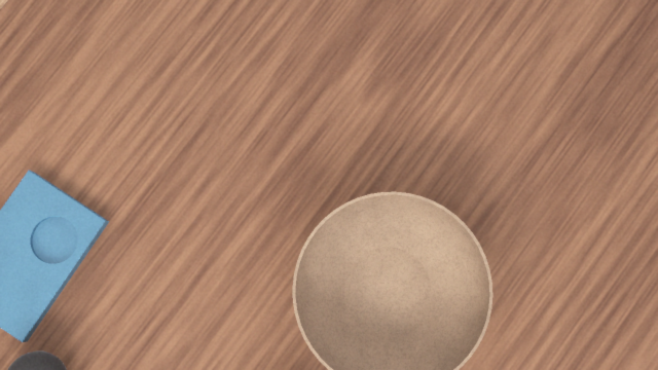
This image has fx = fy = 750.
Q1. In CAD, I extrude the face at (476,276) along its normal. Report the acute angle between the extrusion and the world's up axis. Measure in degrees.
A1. 67

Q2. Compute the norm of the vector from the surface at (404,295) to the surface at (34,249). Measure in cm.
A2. 25.8

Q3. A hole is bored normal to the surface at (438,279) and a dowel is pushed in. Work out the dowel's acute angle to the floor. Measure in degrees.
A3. 60

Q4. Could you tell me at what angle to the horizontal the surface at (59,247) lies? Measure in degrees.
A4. 0

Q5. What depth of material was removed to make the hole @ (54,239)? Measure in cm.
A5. 0.4

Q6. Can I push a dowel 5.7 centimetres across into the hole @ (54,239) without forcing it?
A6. No.

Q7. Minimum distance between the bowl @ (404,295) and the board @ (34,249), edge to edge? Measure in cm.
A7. 14.0

